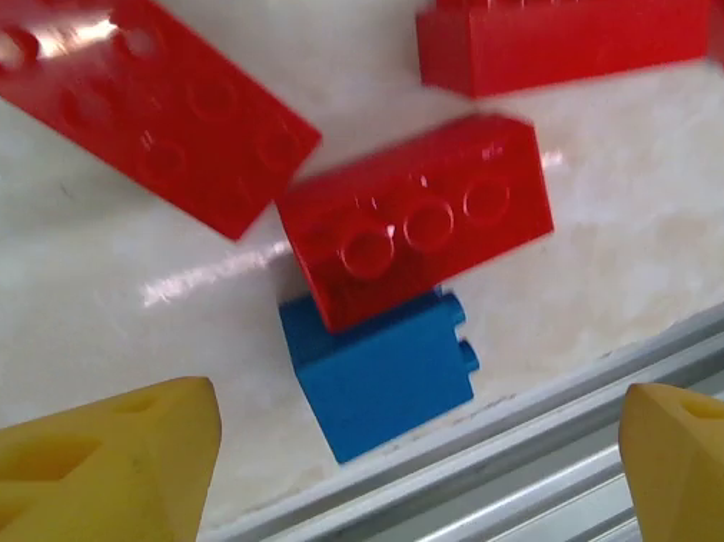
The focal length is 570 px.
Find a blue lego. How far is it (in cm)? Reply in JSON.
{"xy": [375, 381], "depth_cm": 13.5}
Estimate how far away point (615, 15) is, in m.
0.126
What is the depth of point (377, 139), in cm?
14.9
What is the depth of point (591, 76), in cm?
12.9
